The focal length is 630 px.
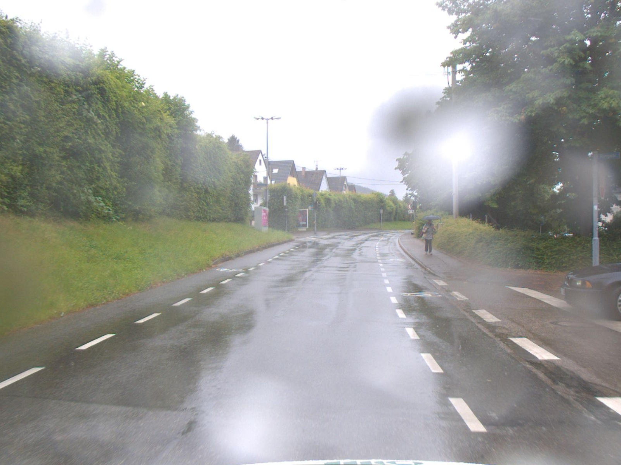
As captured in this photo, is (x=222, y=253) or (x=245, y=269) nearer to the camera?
(x=245, y=269)

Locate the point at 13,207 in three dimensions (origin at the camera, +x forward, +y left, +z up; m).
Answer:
(15.45, 7.15, 0.58)

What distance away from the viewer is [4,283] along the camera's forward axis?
1074 centimetres

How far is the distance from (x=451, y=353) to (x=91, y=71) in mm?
14855

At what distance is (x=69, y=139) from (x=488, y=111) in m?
11.8

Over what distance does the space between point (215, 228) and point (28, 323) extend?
2195 centimetres

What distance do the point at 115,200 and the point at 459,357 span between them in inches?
650

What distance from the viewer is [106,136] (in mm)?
19967

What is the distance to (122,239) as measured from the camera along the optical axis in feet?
63.7

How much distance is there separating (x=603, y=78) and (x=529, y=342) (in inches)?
539

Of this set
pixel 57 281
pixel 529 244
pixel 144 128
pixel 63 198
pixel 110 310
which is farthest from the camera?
pixel 144 128

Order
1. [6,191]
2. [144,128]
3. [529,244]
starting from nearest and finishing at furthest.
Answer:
[6,191]
[529,244]
[144,128]

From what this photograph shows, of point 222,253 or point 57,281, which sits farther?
point 222,253

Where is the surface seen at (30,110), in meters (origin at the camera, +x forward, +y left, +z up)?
(15.61, 6.81, 2.84)

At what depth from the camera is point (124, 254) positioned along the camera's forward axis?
16585 mm

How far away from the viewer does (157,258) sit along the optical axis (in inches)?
685

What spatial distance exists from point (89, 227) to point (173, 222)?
826 cm

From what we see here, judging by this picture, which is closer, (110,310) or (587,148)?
(110,310)

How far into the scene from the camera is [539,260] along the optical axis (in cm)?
1872

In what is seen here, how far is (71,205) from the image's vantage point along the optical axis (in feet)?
59.8

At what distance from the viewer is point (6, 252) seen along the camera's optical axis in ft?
39.0

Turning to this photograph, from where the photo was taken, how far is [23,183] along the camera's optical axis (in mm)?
15491

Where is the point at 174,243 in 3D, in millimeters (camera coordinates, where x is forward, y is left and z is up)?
(22317, 4772, -384)
